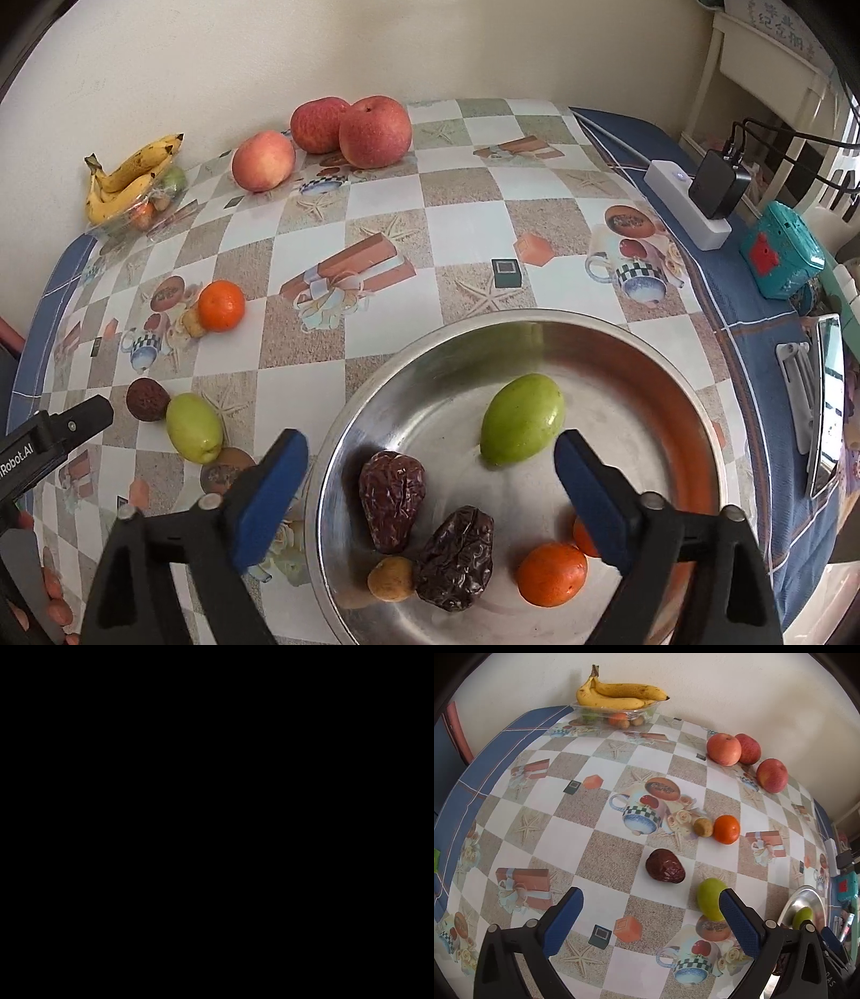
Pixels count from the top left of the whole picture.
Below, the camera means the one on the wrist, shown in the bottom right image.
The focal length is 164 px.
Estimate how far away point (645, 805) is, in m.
0.214
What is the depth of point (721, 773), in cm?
26.7
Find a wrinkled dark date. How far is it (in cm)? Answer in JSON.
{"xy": [664, 868], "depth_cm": 15.6}
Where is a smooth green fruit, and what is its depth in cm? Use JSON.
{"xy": [711, 901], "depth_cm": 14.8}
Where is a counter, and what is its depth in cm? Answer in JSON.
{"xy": [604, 850], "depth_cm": 18.4}
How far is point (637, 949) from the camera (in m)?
0.145
